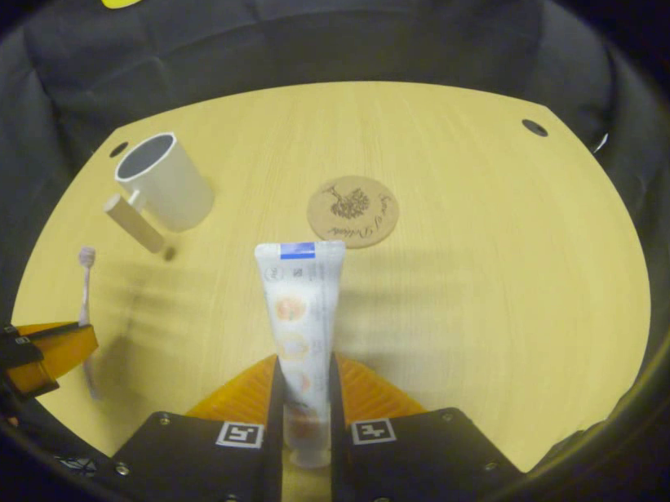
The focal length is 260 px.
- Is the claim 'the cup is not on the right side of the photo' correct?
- yes
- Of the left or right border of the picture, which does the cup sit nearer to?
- left
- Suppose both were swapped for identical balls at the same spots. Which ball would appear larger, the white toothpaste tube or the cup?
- the white toothpaste tube
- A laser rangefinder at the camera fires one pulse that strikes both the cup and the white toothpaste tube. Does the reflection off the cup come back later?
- yes
